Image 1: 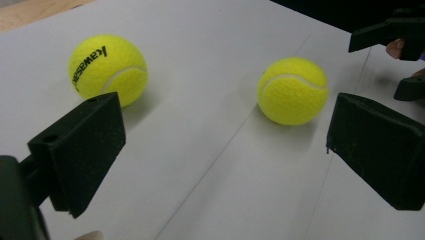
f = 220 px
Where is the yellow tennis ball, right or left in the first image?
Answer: Right.
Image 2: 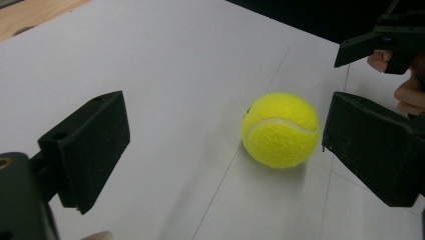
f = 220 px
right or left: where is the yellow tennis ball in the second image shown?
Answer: Right.
